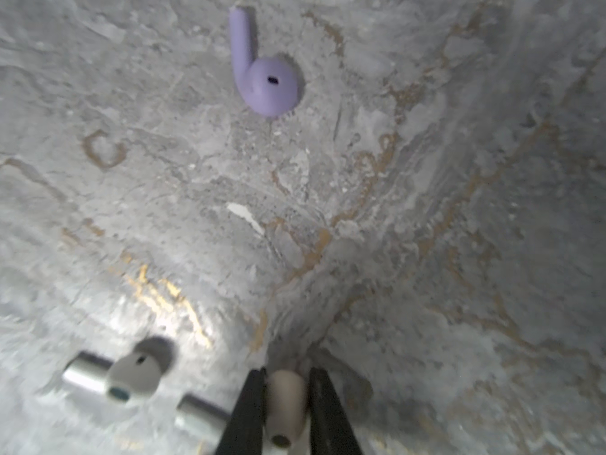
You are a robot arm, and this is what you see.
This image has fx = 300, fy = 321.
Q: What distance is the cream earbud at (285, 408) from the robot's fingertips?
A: 6 millimetres
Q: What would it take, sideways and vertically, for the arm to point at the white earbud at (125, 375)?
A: left by 47 millimetres and up by 6 millimetres
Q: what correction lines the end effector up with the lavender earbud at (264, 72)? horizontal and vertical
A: left by 5 millimetres and up by 82 millimetres
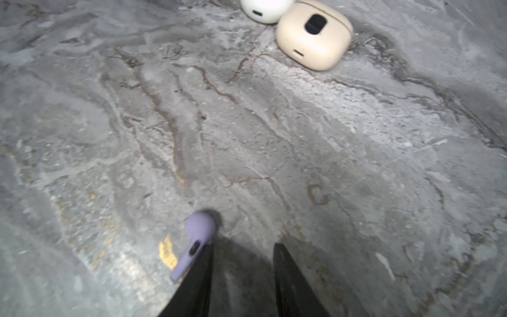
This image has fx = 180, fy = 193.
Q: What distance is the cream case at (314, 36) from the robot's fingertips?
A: 139 millimetres
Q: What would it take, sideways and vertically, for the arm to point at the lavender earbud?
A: left by 22 millimetres and up by 10 millimetres
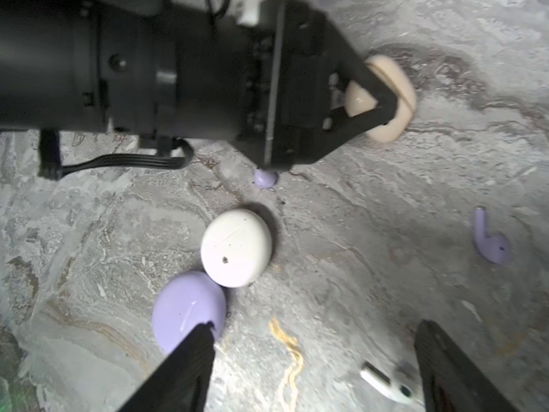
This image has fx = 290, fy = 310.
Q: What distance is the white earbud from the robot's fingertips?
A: 114 millimetres
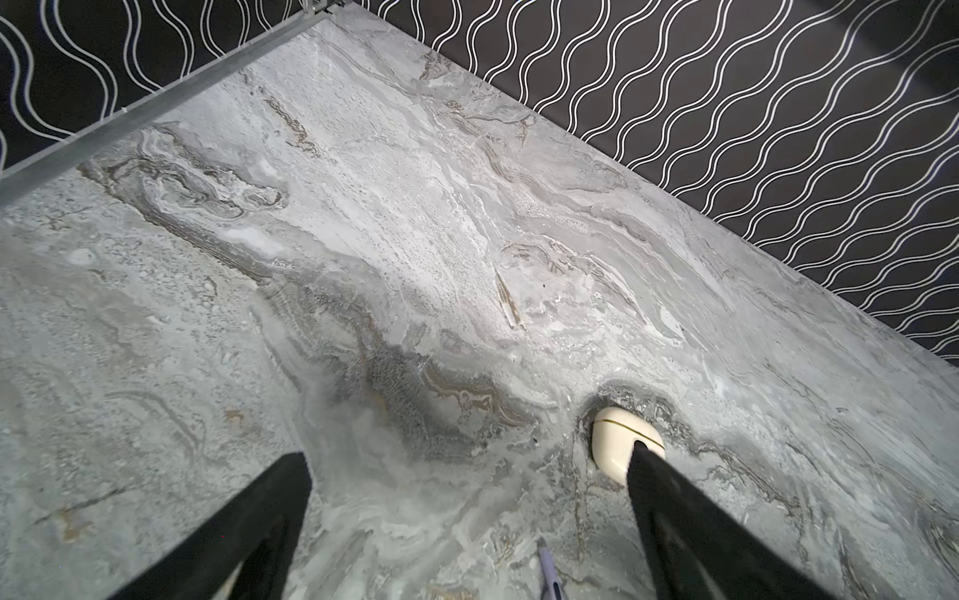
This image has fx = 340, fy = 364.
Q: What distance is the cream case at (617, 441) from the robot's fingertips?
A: 174 millimetres
